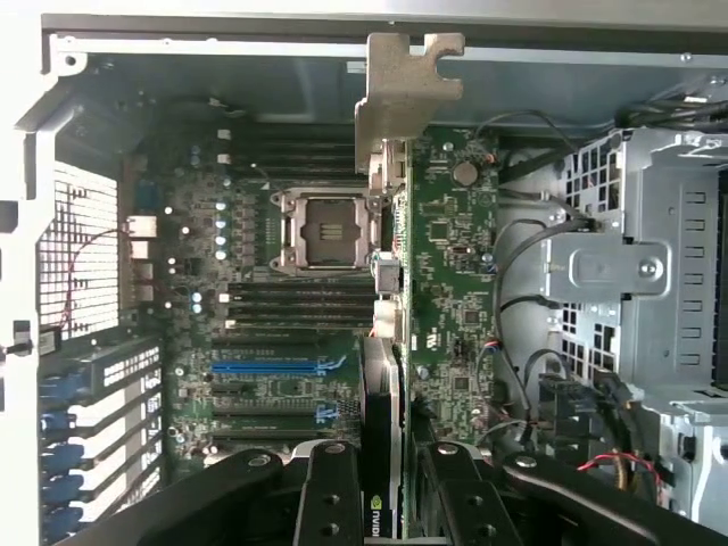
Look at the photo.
1. Which is closer: the processor socket at (x=324, y=232), the point at (x=29, y=512)?
The point at (x=29, y=512).
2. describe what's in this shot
A black gripper holds an NVIDIA graphics card on edge above the green motherboard of an open computer case, with an empty-looking processor socket, memory slots and cables in view.
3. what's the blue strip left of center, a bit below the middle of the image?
It's a blue expansion card slot on the motherboard.
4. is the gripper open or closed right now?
Closed on a graphics card
